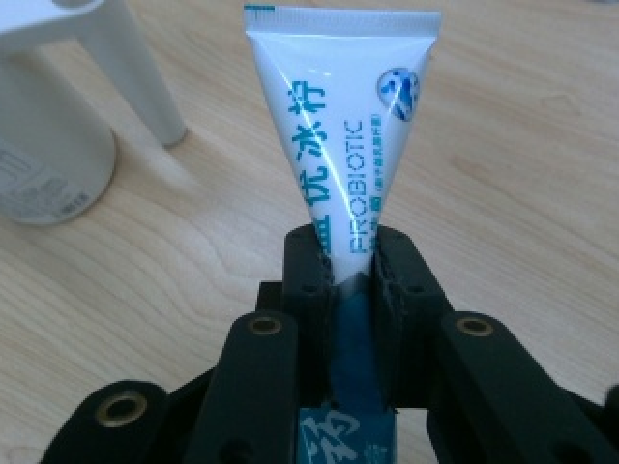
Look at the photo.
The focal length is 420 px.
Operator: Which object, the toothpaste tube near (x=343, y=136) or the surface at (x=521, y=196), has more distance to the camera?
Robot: The surface at (x=521, y=196)
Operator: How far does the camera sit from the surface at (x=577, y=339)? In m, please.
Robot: 0.192 m
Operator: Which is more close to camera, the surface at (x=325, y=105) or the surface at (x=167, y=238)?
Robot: The surface at (x=325, y=105)
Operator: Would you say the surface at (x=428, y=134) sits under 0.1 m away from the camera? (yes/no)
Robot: No
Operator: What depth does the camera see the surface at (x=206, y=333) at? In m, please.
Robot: 0.199 m
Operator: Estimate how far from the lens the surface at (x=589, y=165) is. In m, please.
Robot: 0.215 m
